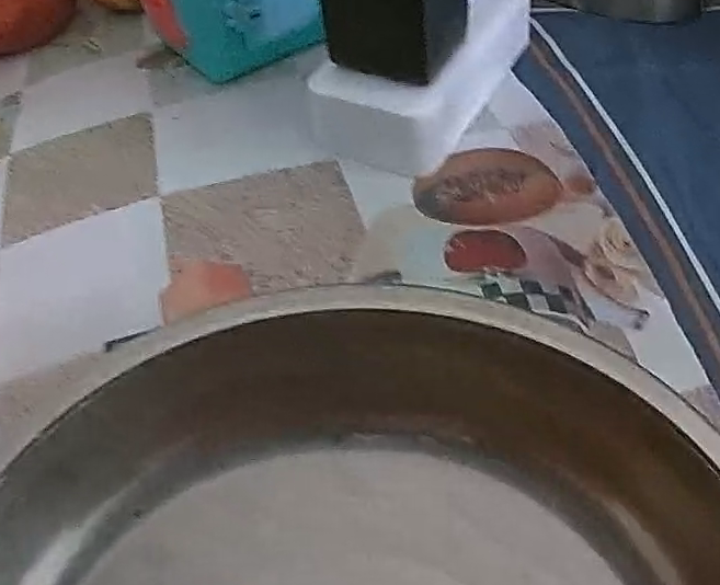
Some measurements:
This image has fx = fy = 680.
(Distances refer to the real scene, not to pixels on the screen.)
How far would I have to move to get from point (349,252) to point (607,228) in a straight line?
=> Approximately 9cm.
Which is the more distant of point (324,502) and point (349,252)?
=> Point (349,252).
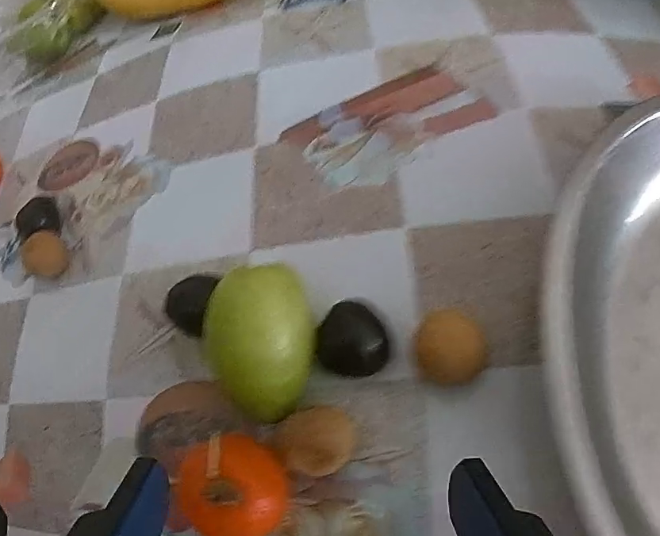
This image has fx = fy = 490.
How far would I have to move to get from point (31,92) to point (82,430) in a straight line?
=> Approximately 31cm.
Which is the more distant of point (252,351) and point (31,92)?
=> Point (31,92).
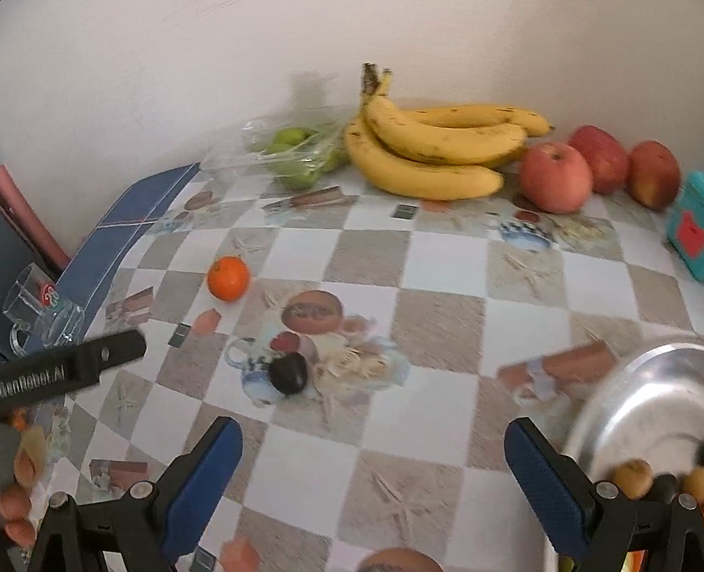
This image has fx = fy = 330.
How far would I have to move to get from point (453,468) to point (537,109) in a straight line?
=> Approximately 40cm.
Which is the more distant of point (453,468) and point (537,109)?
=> Point (537,109).
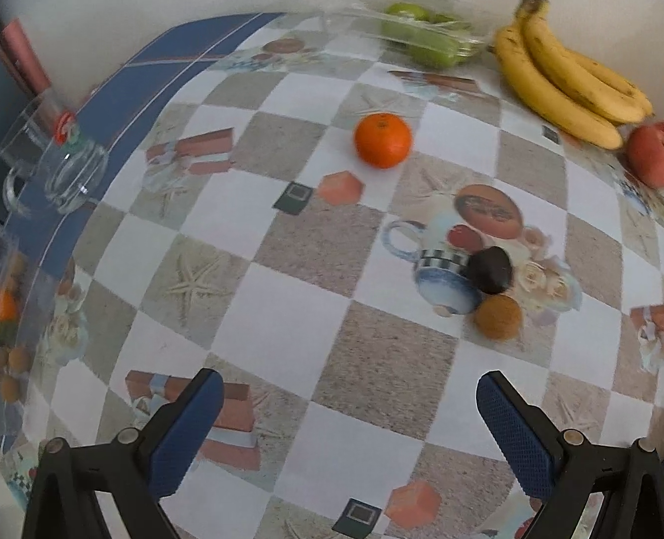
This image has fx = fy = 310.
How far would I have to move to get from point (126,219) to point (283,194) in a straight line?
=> Approximately 14cm.
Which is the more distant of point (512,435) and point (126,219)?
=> Point (126,219).
